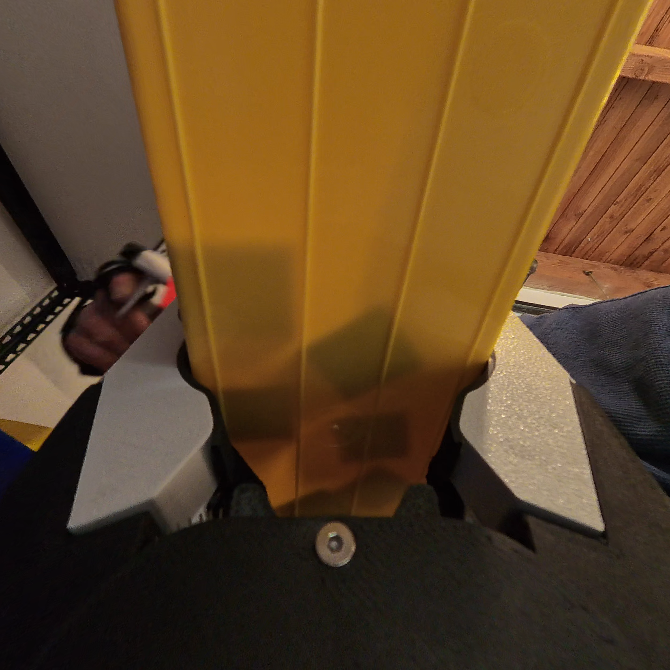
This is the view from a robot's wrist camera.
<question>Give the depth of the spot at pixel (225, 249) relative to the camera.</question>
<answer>6.6 centimetres</answer>
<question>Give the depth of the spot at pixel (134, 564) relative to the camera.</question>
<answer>4.9 centimetres</answer>
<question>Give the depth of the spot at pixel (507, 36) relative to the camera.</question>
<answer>4.7 centimetres</answer>
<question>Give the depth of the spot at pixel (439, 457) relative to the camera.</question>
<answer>11.1 centimetres</answer>
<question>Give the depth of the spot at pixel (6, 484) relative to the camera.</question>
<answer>10.7 centimetres</answer>
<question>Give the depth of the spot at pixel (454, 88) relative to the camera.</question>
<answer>5.1 centimetres</answer>
